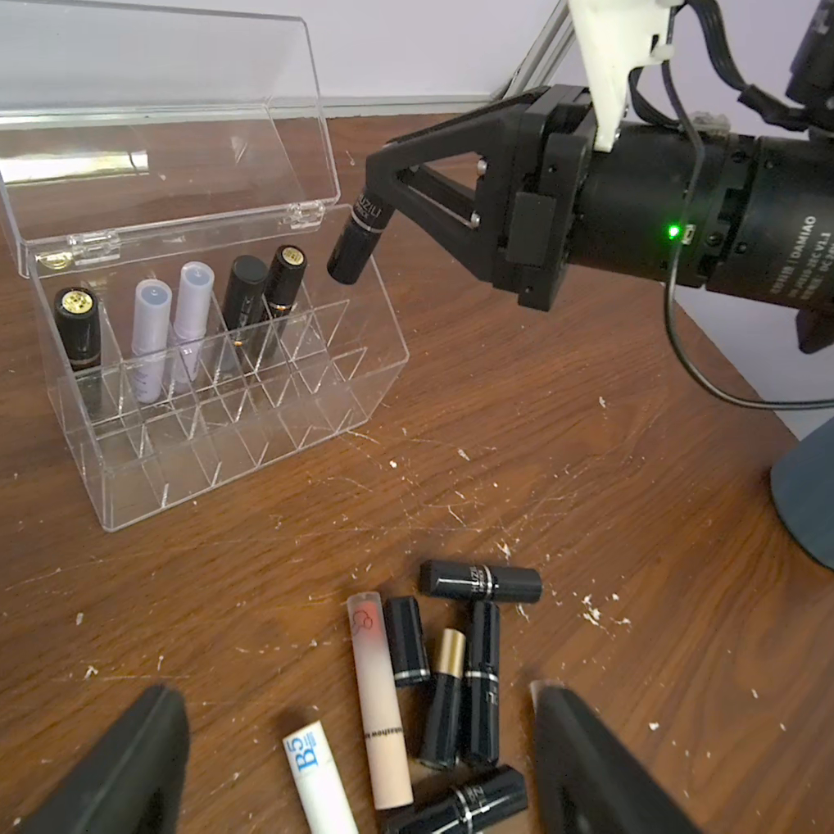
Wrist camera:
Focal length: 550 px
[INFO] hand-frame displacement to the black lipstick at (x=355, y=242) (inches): right 0.0, then up 0.8, then forward 8.9
